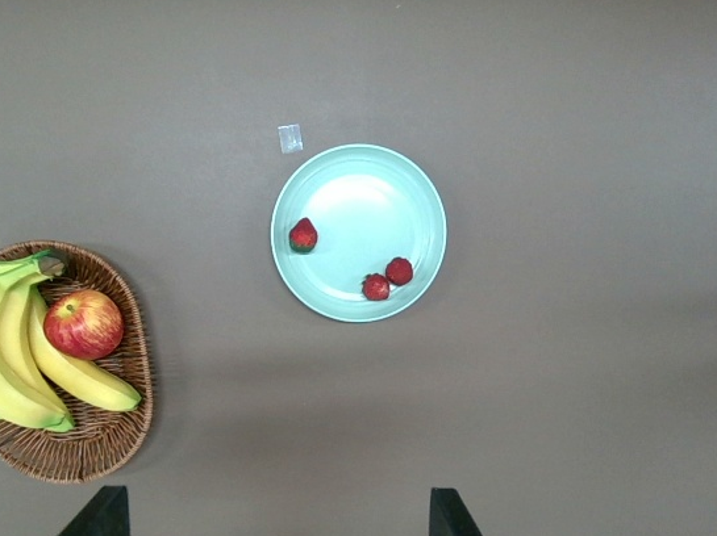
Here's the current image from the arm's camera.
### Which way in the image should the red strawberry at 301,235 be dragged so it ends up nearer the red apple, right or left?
Left.

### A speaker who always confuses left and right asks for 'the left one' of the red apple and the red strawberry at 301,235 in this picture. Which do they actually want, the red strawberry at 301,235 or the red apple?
The red strawberry.

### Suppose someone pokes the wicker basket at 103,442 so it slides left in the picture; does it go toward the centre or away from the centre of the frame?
Away from the centre.

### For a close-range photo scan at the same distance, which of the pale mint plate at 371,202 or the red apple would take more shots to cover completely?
The pale mint plate.

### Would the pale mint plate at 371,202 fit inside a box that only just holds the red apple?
No.

